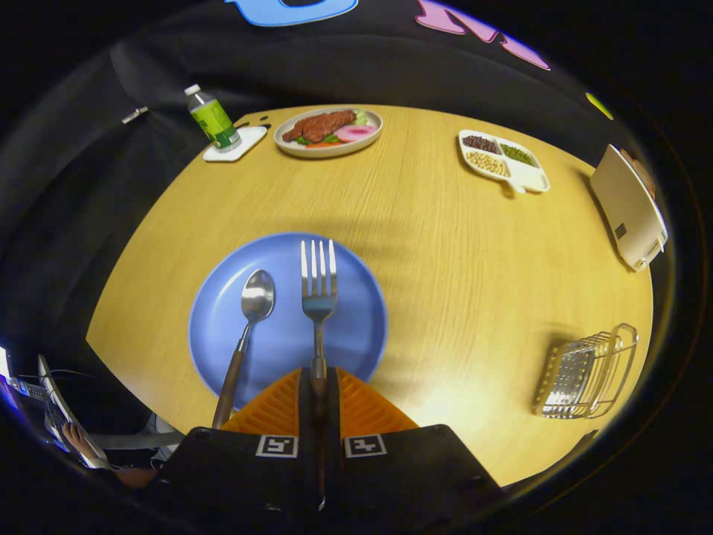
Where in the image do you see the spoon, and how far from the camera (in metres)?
[253, 312], 0.229 metres

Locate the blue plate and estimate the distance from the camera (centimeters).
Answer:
(360, 326), 21.6 centimeters

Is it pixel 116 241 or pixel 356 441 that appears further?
pixel 116 241

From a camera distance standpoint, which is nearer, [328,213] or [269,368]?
[269,368]

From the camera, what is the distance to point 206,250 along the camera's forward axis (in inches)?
11.51

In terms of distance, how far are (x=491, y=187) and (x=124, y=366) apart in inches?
24.69

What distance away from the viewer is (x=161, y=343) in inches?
8.93

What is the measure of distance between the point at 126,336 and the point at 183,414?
0.18 meters

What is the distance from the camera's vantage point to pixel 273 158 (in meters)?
0.39

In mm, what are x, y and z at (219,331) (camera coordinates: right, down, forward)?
(-145, 79, 223)

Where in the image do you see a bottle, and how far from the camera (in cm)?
(213, 119), 33.8 cm

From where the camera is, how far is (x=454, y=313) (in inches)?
8.69

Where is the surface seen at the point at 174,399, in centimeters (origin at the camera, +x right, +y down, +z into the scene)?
(-21.4, 18.4, 19.0)

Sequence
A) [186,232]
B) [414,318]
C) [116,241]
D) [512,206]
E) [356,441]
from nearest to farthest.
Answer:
1. [356,441]
2. [414,318]
3. [512,206]
4. [186,232]
5. [116,241]

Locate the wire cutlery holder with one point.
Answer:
(587, 371)

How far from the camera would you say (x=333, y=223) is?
0.29 m

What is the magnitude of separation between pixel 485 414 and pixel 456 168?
1.200 feet

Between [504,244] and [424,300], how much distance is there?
13.0cm

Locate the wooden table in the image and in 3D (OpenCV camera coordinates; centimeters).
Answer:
(434,223), at (9.5, -6.0, 27.8)

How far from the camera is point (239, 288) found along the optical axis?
9.70 inches

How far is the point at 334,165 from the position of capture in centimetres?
35.6

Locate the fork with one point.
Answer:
(318, 297)

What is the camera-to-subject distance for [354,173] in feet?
1.11
